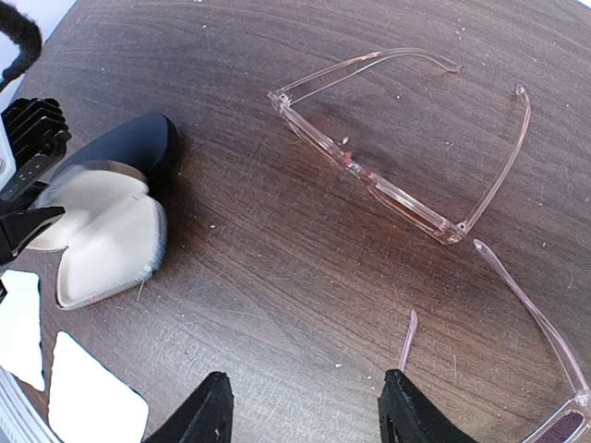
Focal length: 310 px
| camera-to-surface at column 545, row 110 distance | 0.185 m |
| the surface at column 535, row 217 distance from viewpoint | 0.175 m |
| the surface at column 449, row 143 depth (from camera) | 0.198 m |
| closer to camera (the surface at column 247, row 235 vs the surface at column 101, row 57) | the surface at column 247, row 235 |
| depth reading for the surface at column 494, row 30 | 0.205 m |
